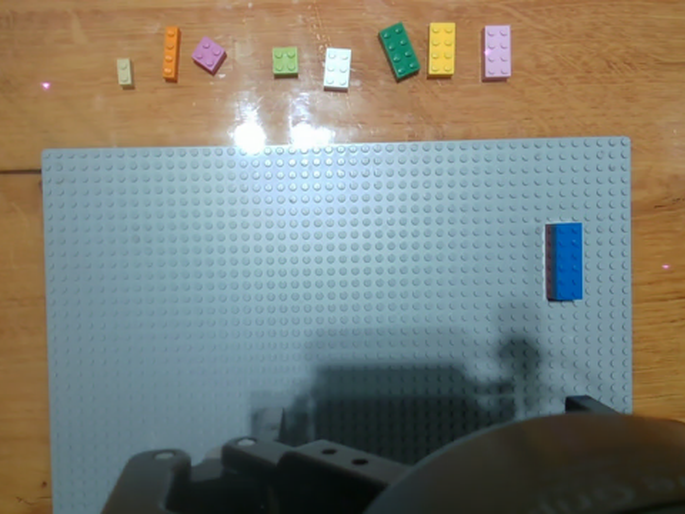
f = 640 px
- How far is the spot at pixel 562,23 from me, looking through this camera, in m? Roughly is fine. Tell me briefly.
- The z-distance from the camera to the spot at pixel 562,23 is 0.43 meters.
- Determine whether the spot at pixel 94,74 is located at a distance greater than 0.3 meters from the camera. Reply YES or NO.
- YES
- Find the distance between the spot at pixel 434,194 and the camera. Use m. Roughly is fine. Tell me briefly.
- The camera is separated from the spot at pixel 434,194 by 0.43 meters.
